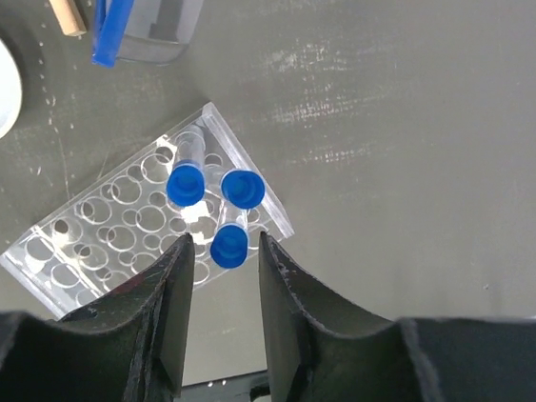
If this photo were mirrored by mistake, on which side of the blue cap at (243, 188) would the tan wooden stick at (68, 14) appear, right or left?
Right.
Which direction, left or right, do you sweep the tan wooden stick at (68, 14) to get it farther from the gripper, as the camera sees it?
Left.
